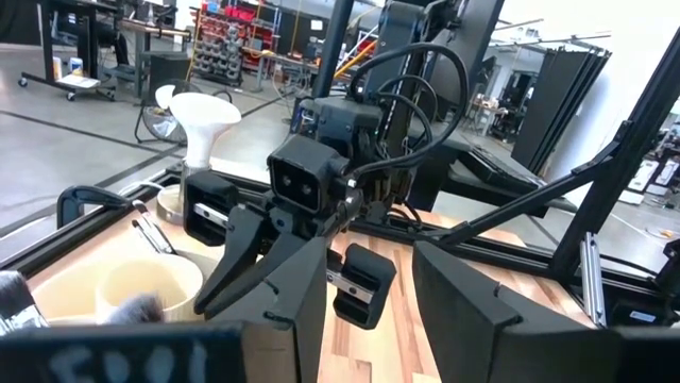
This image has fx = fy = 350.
The distance separating the brush at column 140, row 310 from the fingertips is 13.0 cm.
